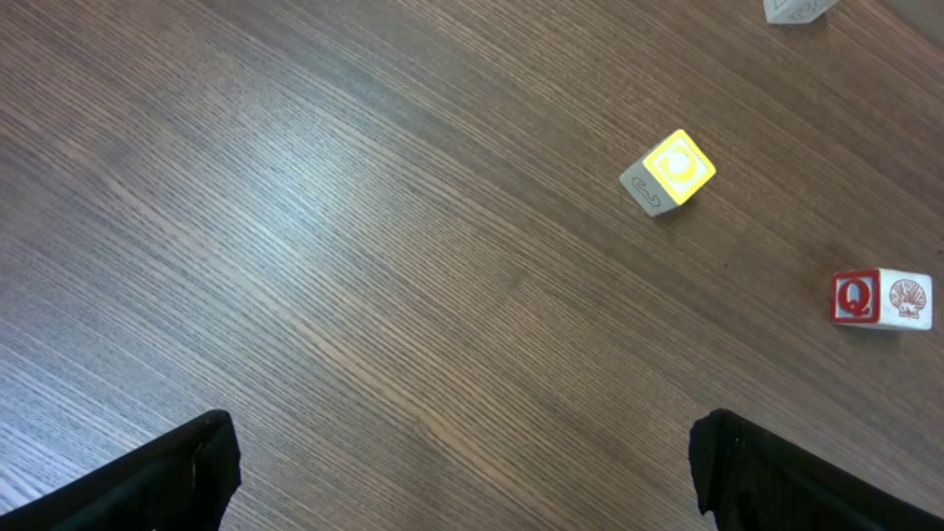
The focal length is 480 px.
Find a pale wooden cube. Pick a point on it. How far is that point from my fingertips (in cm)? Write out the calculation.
Where the fingertips would meet: pixel (469, 436), depth: about 9.5 cm
Pale wooden cube: pixel (882, 297), depth: about 24.9 cm
Forward = object depth - fingertip depth = 24.9 - 9.5 = 15.4 cm
Right of the fingertips: about 21.6 cm
Down from the fingertips: about -1.8 cm
Straight-line distance = sqrt(forward^2 + right^2 + down^2) = sqrt(15.4^2 + 21.6^2 + (-1.8)^2) = 26.6 cm
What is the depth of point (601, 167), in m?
0.273
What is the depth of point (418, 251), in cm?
25.5
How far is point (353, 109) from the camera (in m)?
0.261
